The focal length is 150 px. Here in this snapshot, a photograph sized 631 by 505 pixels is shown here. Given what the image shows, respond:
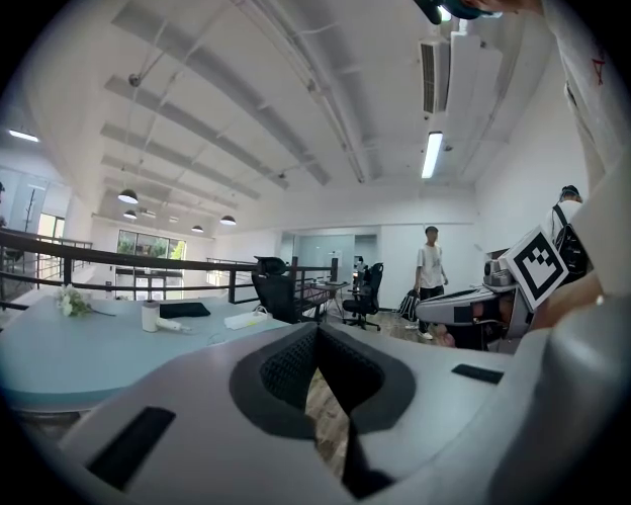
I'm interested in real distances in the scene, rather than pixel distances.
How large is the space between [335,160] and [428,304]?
397.8cm

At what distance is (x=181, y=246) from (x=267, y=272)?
6.080m

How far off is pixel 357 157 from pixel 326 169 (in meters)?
1.132

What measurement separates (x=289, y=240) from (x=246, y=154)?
3.617 meters

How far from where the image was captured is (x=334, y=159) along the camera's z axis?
3332 millimetres

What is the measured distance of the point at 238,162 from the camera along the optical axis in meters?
3.599

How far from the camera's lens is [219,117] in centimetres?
210.8

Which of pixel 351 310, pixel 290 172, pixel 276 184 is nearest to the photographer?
pixel 351 310

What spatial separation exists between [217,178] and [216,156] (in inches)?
39.30

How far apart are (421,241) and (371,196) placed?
1.717m

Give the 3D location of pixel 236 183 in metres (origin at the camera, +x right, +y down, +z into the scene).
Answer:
(-2.779, -2.387, 4.679)

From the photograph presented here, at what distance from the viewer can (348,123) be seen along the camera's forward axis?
1993 mm

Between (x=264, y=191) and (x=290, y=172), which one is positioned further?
(x=264, y=191)

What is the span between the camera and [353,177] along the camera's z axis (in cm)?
399.3

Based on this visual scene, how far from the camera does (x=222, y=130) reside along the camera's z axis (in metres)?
2.462

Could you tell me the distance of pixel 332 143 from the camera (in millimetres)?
2813

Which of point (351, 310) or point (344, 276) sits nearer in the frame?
point (351, 310)

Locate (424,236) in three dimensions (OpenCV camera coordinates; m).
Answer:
(2.615, -0.372, 3.197)

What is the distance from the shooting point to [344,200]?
415.6cm

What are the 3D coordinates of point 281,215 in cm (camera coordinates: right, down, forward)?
(-117.4, -129.5, 510.2)

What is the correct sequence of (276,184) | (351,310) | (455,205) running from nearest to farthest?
(351,310), (455,205), (276,184)

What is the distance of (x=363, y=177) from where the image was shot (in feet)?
12.050
